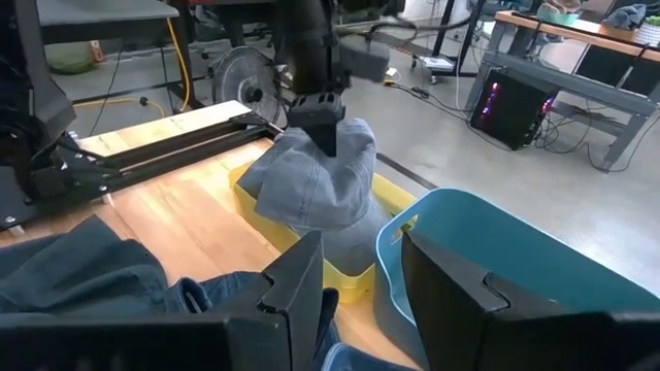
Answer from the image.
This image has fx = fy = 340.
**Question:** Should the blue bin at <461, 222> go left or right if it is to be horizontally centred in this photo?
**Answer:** left

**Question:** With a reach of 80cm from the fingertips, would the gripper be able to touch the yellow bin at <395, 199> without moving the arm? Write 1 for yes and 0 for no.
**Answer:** 1

